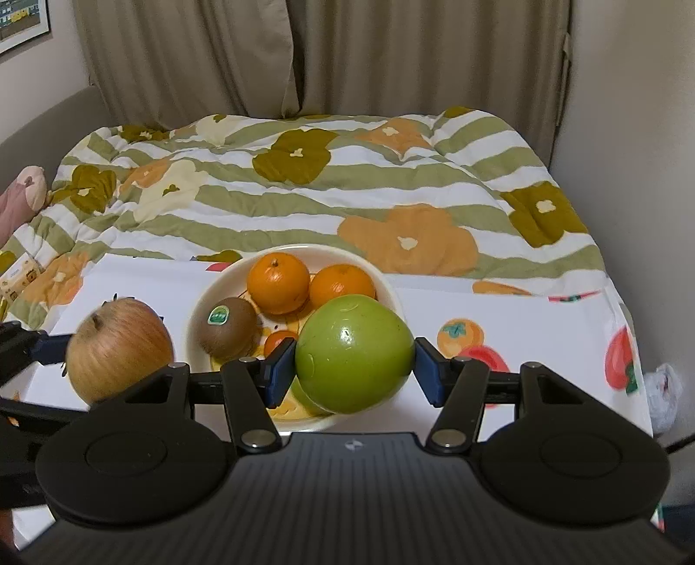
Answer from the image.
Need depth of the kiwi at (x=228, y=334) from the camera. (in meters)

Close to 0.256 m.

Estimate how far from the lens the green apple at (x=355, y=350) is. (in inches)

4.5 in from the camera.

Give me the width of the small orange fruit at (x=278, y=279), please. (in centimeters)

Something like 5.9 cm.

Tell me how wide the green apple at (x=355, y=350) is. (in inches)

The green apple at (x=355, y=350): about 1.9 in.

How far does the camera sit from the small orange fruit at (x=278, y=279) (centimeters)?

It's roughly 28.6 cm from the lens.

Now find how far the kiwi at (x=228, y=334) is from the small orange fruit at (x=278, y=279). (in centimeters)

Looks like 6.7 cm.

